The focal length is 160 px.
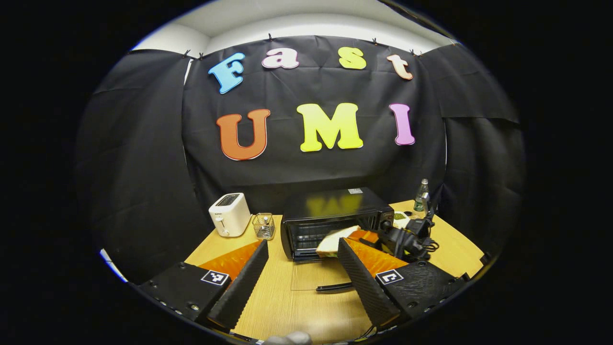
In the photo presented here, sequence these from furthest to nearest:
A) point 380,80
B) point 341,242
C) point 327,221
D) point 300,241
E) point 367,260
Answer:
1. point 380,80
2. point 300,241
3. point 327,221
4. point 341,242
5. point 367,260

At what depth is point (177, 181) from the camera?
60.8 cm

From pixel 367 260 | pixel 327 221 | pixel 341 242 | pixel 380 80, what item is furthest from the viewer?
pixel 380 80

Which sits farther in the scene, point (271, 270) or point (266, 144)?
point (266, 144)

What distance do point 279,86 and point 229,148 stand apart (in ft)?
1.533

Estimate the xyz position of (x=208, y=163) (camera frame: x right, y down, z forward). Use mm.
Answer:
(-524, -79, 714)

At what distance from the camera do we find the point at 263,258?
0.396 feet

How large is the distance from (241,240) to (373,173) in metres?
0.728

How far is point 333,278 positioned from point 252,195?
591 mm

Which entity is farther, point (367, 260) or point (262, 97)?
point (262, 97)

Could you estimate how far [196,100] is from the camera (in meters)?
0.621

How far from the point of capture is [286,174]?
0.747 metres

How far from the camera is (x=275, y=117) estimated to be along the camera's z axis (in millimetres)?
721

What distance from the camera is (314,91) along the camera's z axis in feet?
2.317

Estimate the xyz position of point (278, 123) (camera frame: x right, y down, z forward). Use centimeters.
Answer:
(-13.5, -30.3, 72.6)

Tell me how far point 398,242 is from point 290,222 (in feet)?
0.850

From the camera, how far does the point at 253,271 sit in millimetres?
91

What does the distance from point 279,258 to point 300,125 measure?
26.51 inches

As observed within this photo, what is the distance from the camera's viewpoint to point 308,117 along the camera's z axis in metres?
0.727

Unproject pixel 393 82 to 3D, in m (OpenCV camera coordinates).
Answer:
(0.546, -0.654, 0.647)

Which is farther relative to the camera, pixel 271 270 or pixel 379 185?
pixel 379 185

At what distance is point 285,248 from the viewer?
39.7 cm

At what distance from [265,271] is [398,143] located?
916 mm
